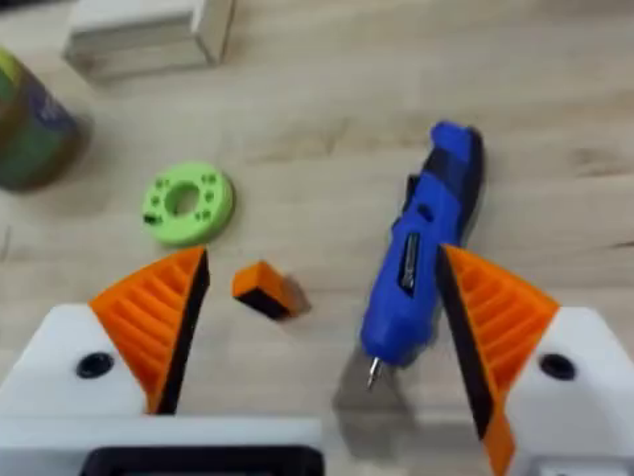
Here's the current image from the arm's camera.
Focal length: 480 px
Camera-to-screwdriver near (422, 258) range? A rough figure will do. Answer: 35 cm, roughly.
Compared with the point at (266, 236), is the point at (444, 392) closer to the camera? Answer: yes
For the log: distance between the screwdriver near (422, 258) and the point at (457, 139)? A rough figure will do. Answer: It comes to 11 cm.
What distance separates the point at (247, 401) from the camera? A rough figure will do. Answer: Roughly 39 cm from the viewpoint.
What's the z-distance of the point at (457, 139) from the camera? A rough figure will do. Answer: Somewhere near 39 cm.
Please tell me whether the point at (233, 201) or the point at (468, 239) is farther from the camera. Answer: The point at (233, 201), by depth.
